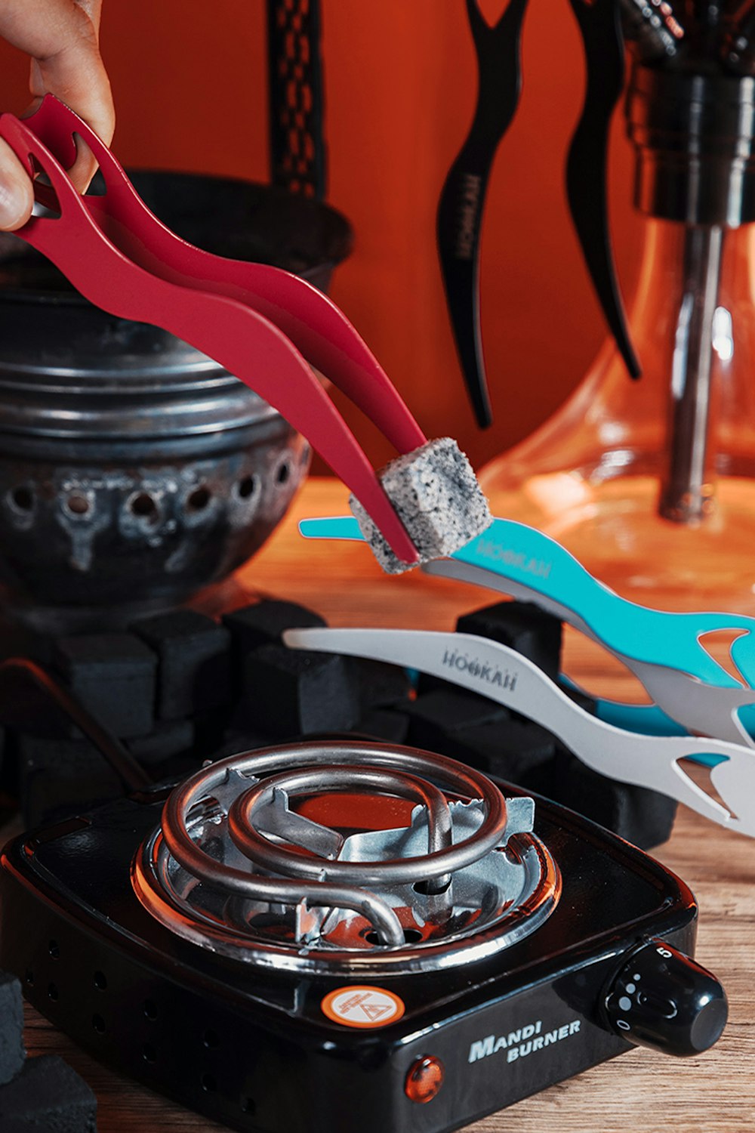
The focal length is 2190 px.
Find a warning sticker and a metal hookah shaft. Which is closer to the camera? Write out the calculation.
Warning sticker: pixel (362, 1006), depth ≈ 43.0 cm
Metal hookah shaft: pixel (693, 381), depth ≈ 75.4 cm
Comparison: 43.0 < 75.4
Answer: warning sticker
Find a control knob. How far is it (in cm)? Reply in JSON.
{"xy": [667, 1001], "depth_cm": 44.2}
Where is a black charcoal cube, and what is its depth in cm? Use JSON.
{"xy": [611, 802], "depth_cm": 55.6}
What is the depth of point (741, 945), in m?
0.529
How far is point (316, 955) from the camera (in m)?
0.441
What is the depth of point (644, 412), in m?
0.797
